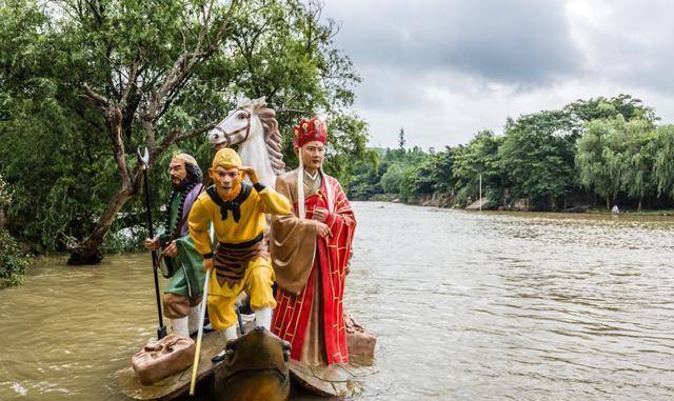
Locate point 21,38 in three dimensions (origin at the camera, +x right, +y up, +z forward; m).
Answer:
(-7.13, 3.67, 12.19)

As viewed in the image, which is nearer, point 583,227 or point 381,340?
point 381,340

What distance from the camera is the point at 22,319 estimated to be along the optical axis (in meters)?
7.61

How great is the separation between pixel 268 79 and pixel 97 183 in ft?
18.0

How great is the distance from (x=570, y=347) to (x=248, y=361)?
461cm

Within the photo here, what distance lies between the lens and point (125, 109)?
14.7 metres

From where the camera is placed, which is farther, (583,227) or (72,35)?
(583,227)

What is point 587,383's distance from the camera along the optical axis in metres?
5.19

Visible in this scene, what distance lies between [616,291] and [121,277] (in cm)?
1022

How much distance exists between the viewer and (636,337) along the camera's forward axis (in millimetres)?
7016

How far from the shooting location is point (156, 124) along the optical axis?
47.4ft

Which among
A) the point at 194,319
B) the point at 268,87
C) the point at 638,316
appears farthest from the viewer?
the point at 268,87

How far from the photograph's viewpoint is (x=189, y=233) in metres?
4.30

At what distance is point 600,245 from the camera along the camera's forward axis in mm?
19281

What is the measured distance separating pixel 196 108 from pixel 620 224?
26539mm

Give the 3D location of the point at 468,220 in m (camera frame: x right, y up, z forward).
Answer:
(9.50, -1.45, 39.06)

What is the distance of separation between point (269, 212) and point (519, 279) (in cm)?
952

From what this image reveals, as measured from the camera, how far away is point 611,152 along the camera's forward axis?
42188mm

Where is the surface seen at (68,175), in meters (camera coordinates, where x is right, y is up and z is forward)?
(-6.96, 0.66, 13.99)

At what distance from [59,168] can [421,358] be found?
458 inches

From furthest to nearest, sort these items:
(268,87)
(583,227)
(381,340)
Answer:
(583,227), (268,87), (381,340)

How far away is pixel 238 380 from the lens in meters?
3.50
